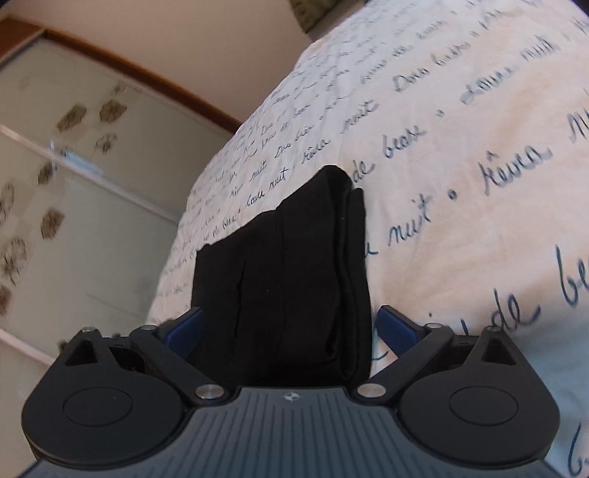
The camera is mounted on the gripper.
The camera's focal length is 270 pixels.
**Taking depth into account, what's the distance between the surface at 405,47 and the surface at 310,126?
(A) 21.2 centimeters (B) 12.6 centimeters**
B

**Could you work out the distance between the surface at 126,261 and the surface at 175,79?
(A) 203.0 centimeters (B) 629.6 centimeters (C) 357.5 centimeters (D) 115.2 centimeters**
D

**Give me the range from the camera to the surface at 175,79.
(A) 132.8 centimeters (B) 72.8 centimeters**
A

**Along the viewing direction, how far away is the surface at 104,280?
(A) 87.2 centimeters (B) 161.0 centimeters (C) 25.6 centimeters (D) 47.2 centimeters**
A

